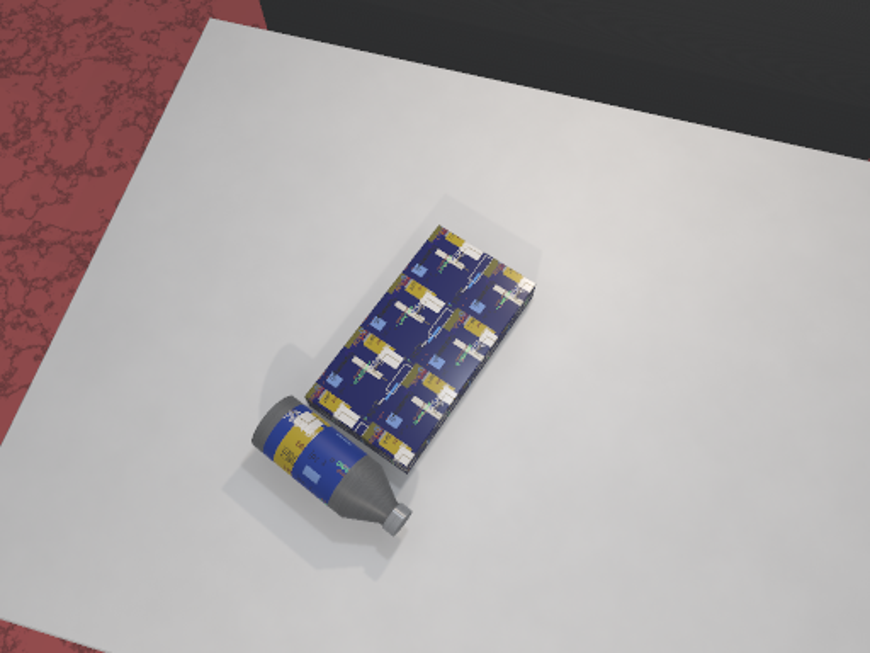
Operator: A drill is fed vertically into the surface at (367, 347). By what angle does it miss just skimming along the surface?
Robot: 90 deg.
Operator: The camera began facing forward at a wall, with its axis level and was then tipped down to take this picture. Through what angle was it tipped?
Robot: 68 deg.
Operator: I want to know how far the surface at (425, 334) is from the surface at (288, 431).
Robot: 17 centimeters.
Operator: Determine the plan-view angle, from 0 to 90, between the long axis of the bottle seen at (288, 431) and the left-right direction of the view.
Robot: 38 deg.
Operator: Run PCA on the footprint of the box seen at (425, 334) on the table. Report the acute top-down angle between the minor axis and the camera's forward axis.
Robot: 55 deg.
